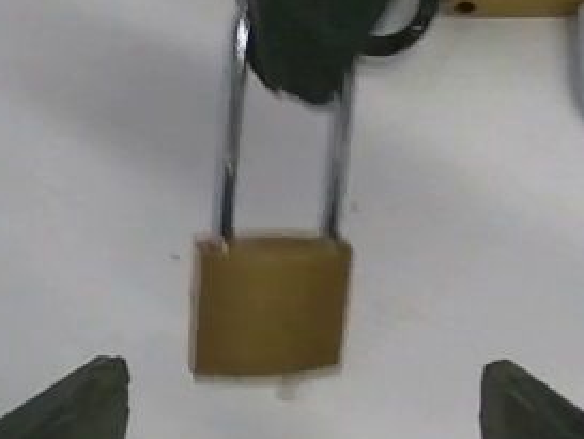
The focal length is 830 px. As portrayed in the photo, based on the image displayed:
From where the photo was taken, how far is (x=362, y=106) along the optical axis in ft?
1.126

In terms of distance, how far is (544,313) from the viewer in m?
0.295

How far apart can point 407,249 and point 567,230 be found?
2.35 inches

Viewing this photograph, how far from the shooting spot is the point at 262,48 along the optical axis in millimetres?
136

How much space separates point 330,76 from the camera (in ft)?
0.458

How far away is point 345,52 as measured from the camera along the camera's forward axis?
139 mm

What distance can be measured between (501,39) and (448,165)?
0.201 ft

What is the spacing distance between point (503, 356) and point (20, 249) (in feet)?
0.652

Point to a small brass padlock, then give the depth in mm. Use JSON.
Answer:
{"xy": [268, 305], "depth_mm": 148}

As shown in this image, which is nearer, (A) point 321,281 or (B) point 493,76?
(A) point 321,281

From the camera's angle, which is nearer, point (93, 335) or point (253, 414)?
point (253, 414)

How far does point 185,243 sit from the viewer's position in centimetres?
33.4

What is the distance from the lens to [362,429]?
291 millimetres

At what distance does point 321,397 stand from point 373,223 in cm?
7.0

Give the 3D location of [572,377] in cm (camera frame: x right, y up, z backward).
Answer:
(9.8, -5.5, -28.4)

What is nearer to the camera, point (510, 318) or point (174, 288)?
point (510, 318)

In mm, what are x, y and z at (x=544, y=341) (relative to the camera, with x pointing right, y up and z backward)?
(90, -43, -291)

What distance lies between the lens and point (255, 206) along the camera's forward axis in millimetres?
334
